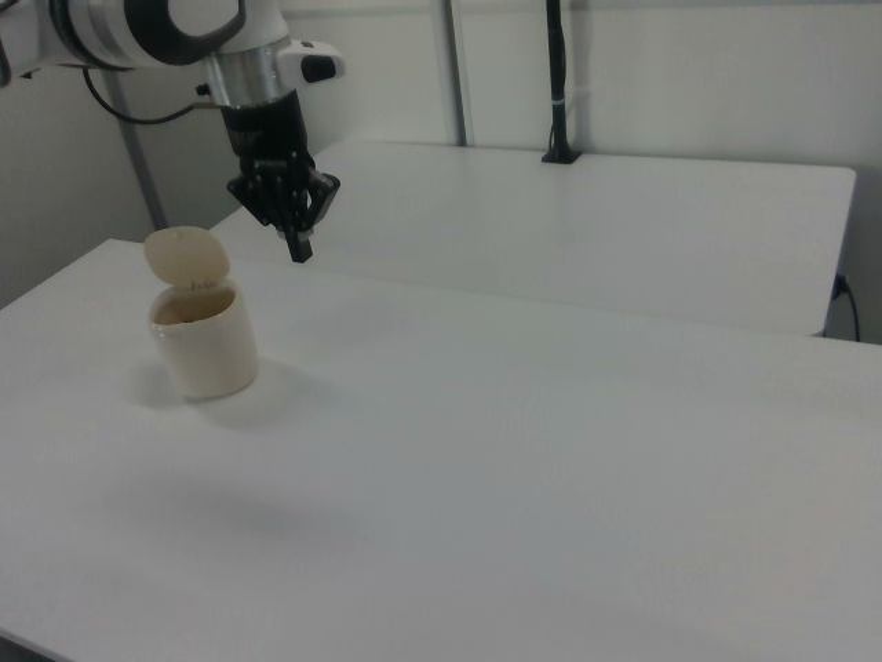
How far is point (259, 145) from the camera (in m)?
0.796
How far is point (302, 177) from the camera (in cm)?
82.5
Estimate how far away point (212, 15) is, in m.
0.682
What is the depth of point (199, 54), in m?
0.695
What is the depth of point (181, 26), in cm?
66.3
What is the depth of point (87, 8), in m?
0.666
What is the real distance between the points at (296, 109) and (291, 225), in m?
0.120
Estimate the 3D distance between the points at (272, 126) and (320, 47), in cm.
8.7
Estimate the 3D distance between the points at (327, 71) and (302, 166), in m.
0.094
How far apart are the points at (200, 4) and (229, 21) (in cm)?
3.0
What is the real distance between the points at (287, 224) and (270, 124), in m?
0.119
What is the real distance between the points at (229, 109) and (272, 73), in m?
0.072
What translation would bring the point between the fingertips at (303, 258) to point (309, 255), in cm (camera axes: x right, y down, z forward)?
0.8, -0.2, -1.2
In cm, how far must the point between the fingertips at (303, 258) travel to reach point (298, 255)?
1.5
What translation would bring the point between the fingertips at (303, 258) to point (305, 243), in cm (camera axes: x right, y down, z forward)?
0.5, -1.4, -2.3
